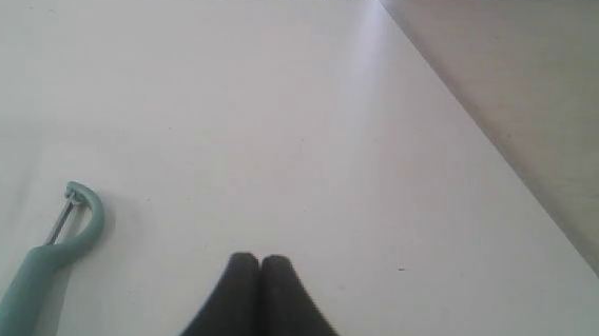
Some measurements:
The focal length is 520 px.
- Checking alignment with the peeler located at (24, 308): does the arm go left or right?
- I'd say left.
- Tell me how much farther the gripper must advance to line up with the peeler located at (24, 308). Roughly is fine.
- About 0.12 m along the axis.
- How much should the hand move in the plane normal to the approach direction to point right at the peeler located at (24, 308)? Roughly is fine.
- Go 0.12 m left and 0.09 m down.
